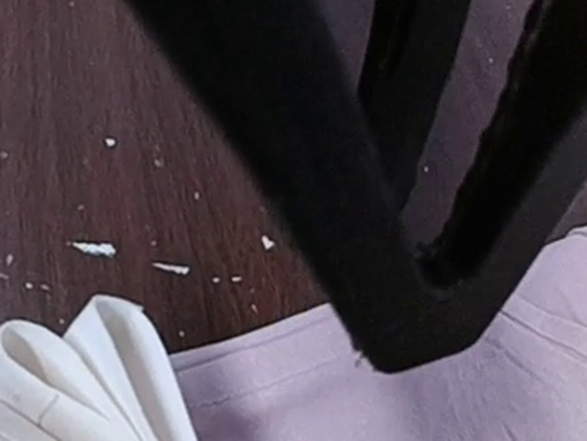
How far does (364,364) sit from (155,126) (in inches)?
3.79

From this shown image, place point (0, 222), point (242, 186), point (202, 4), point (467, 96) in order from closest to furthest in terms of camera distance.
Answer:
point (202, 4) → point (0, 222) → point (242, 186) → point (467, 96)

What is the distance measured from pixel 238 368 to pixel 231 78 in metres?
0.12

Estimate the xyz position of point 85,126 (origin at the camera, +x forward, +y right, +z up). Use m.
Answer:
(0.182, -0.064, 0.030)

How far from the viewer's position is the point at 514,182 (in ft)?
0.21

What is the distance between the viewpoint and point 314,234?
0.07 m

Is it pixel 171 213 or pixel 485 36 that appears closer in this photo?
pixel 171 213

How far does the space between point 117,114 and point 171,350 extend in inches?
3.07

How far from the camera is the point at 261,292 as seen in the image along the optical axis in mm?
171

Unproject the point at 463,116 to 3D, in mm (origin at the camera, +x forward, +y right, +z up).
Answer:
(225, 65, 40)

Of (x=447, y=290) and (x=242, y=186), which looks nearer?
(x=447, y=290)

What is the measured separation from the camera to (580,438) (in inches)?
6.77

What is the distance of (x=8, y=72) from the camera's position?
185 millimetres

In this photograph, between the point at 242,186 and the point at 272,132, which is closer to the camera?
the point at 272,132

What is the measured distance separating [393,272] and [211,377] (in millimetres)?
97

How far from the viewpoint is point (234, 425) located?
15.2 cm

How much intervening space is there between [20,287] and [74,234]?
0.85 inches

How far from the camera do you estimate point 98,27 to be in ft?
0.66

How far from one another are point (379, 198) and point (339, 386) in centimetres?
11.0

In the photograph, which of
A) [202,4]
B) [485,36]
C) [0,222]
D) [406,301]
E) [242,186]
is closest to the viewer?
[202,4]

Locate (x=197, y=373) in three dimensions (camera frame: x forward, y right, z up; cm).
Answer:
(15.5, -2.5, -4.0)

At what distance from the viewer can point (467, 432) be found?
0.17 meters

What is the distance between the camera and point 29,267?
0.16m
